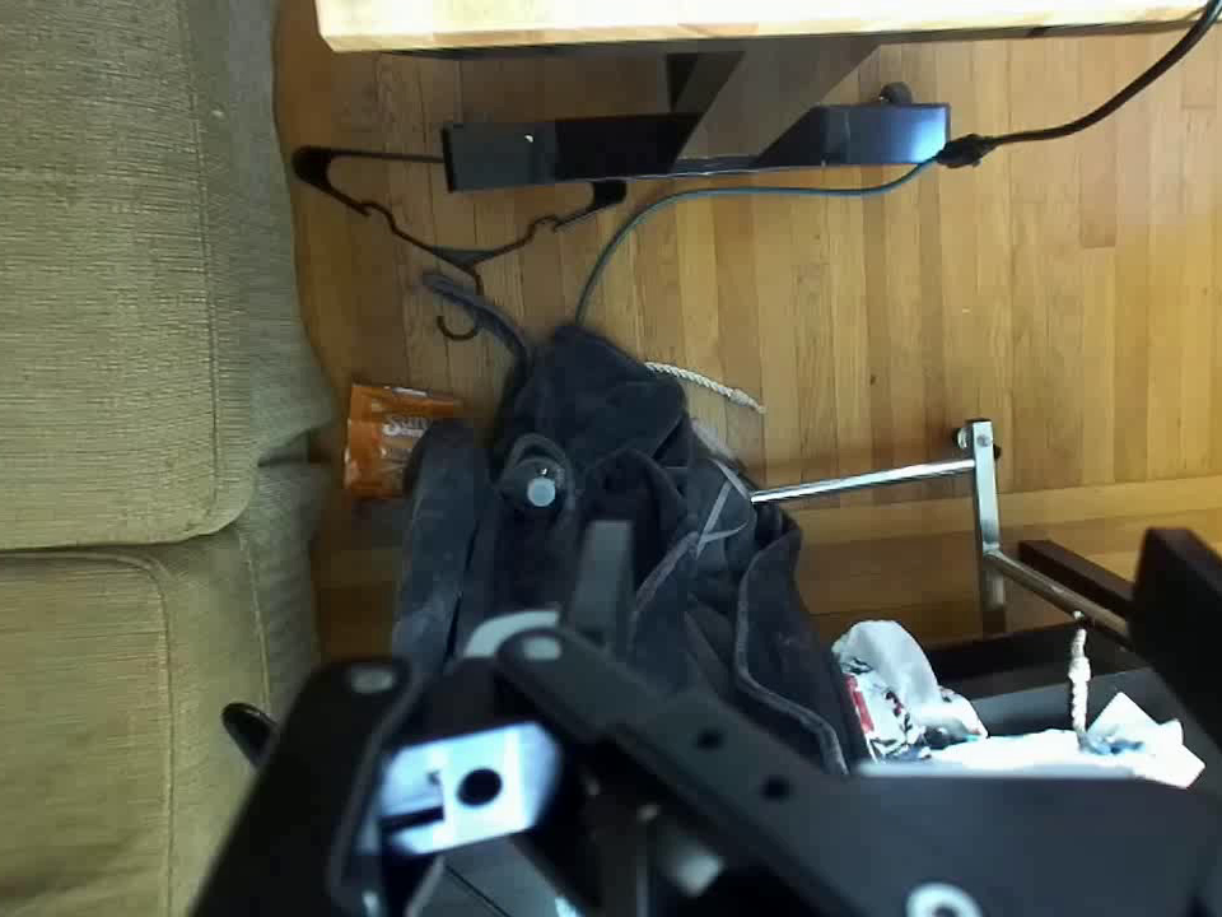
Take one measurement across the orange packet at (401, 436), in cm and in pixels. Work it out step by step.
True span ≈ 14.2 cm
Opposite edges: (396, 496), (406, 387)
Span in pixels = √((406 − 396)² + (496 − 387)²) = 109 px
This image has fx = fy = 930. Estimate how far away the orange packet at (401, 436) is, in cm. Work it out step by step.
Depth = focal length × true span ÷ span in pixels = 930 × 14.2 ÷ 109 = 121.2 cm
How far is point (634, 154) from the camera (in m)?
1.095
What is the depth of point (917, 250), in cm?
129.2
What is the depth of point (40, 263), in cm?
70.7
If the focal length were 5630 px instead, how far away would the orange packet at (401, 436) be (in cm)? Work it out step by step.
Depth = focal length × true span ÷ span in pixels = 5630 × 14.2 ÷ 109 = 733.4 cm
